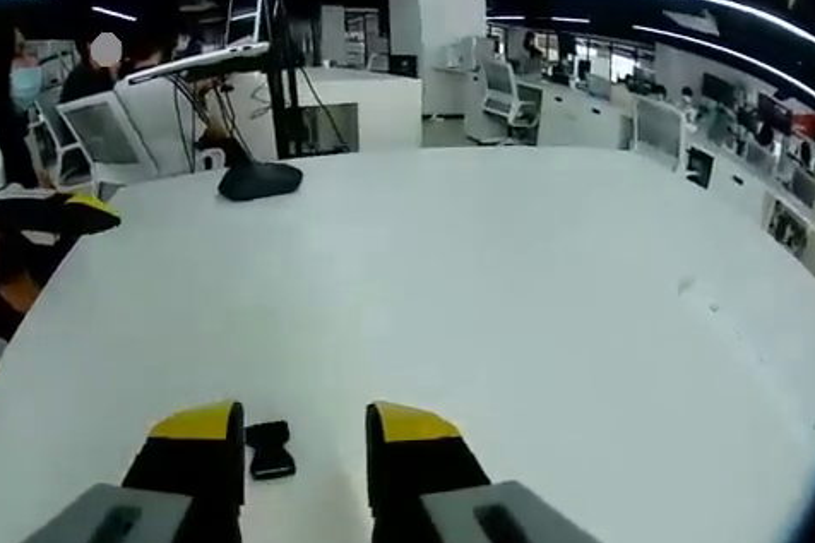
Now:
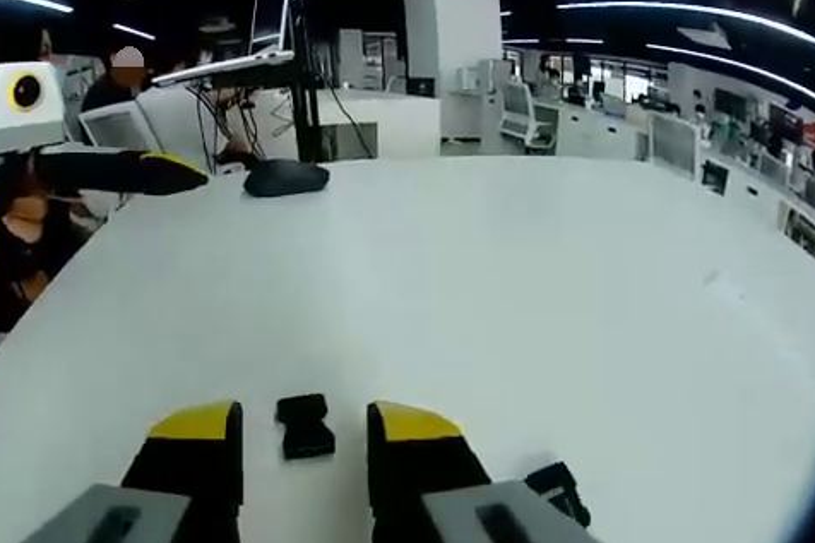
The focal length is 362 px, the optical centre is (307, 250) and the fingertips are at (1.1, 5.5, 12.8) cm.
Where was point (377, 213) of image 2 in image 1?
[354, 217]
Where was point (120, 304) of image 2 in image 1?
[108, 318]
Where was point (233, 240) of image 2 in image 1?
[213, 245]
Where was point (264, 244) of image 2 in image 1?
[243, 248]
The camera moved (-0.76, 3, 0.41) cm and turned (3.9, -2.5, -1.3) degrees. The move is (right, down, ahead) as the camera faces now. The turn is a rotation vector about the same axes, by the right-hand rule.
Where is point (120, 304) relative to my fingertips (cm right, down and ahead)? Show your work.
Match in image 1: (108, 318)
Lens distortion: too large to triangulate
Depth by eye ≈ 23.2 cm
Right of the camera ≈ -13.3 cm
Down from the camera ≈ 3.8 cm
From the fingertips = (right, down, depth) − fingertips = (-13.3, 3.8, 23.2) − (1.1, 5.5, 12.8) = (-14.4, -1.7, 10.4) cm
Between the fingers? no
